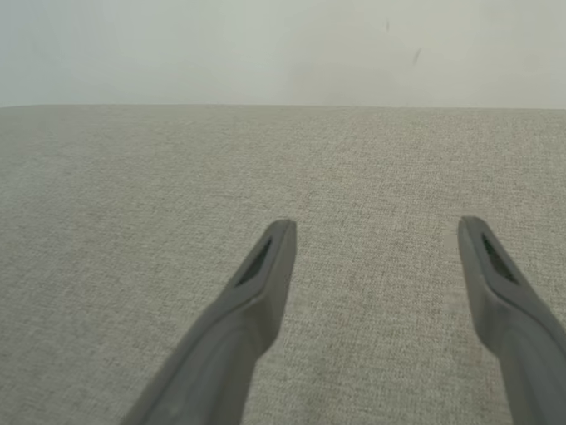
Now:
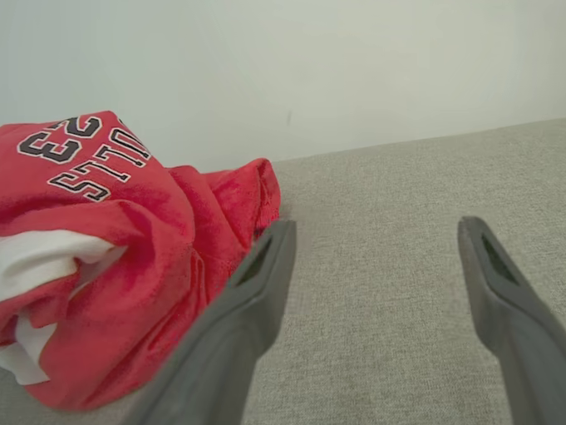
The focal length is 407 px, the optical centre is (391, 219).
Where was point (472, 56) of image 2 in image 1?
out of view
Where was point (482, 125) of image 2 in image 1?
out of view
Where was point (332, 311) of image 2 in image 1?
hidden
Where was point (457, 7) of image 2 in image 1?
out of view
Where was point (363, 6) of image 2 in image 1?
out of view
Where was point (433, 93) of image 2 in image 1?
out of view
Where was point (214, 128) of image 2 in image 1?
[334, 55]
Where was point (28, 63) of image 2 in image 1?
out of view
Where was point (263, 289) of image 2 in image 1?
on the gripper
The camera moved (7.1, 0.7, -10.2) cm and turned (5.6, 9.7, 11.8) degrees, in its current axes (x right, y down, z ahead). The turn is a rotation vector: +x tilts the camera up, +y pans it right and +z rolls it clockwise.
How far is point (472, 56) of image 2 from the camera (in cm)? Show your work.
Match in image 1: out of view, so can't triangulate
Depth ≈ 55.4 cm
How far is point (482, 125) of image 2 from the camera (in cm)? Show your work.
Match in image 1: out of view, so can't triangulate
Depth ≈ 60.2 cm
